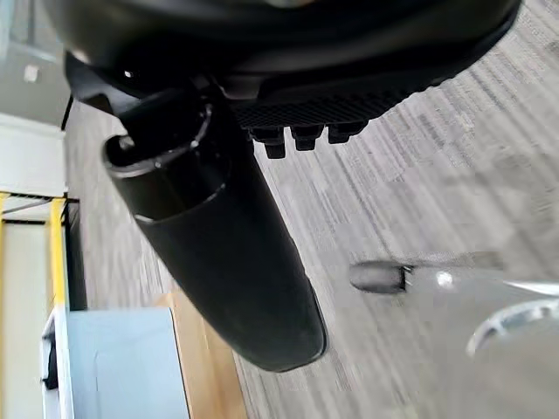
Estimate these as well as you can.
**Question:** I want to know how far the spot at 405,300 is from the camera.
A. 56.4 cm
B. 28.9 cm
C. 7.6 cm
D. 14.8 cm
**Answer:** A

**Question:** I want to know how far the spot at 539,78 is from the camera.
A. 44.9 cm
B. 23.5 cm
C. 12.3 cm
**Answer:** A

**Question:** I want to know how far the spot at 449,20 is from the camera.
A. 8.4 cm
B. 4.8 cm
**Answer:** B

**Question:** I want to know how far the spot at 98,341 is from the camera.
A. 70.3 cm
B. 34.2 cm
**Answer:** A

